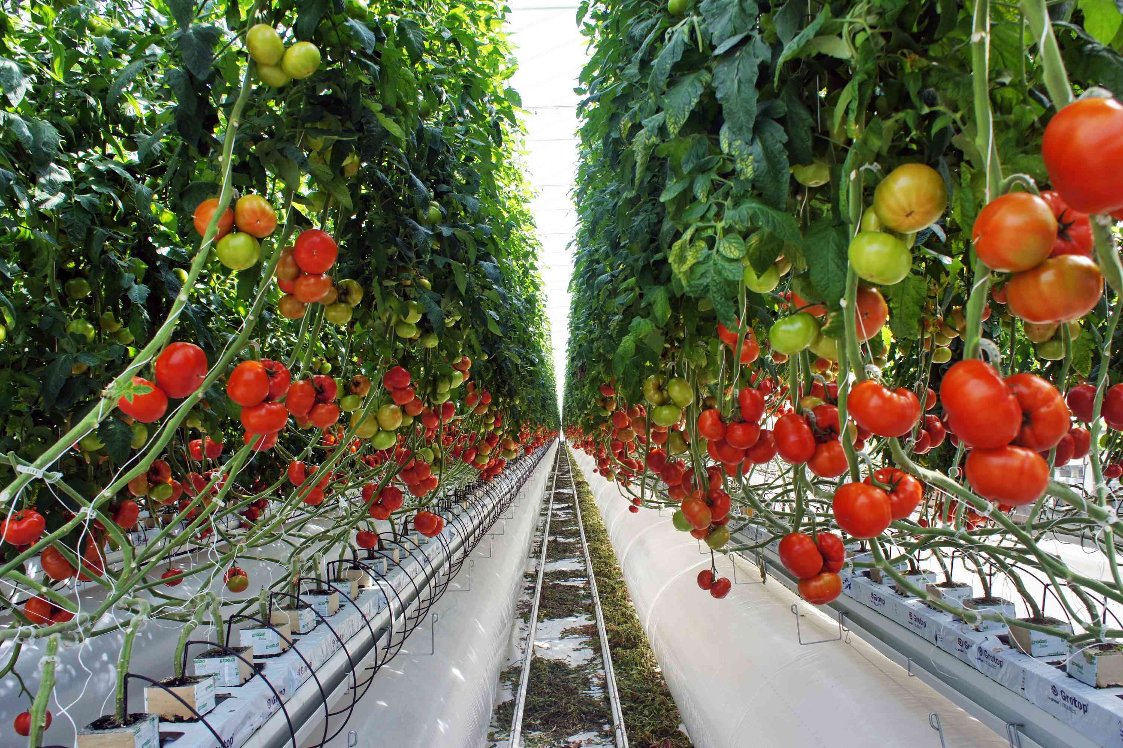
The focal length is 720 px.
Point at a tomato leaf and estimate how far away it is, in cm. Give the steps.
Pixel: (827, 261)
Opposite edges: (823, 221), (832, 306)
Apparent span = √((832 − 823)² + (306 − 221)²) = 85 px
True span ≈ 9.6 cm
Distance from the camera = focal length × true span / apparent span = 720 × 9.6 / 85 = 81.3 cm
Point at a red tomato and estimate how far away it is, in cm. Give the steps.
Pixel: (1056, 290)
Opposite edges: (1006, 303), (1103, 278)
Apparent span = √((1103 − 1006)² + (303 − 278)²) = 100 px
True span ≈ 8.7 cm
Distance from the camera = focal length × true span / apparent span = 720 × 8.7 / 100 = 62.6 cm
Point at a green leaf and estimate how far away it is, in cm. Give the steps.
Pixel: (739, 88)
Opposite edges: (733, 138), (746, 44)
Apparent span = √((746 − 733)² + (138 − 44)²) = 95 px
True span ≈ 11.4 cm
Distance from the camera = focal length × true span / apparent span = 720 × 11.4 / 95 = 86.4 cm
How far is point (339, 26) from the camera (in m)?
1.05
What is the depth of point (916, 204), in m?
0.71
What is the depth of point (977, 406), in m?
0.64
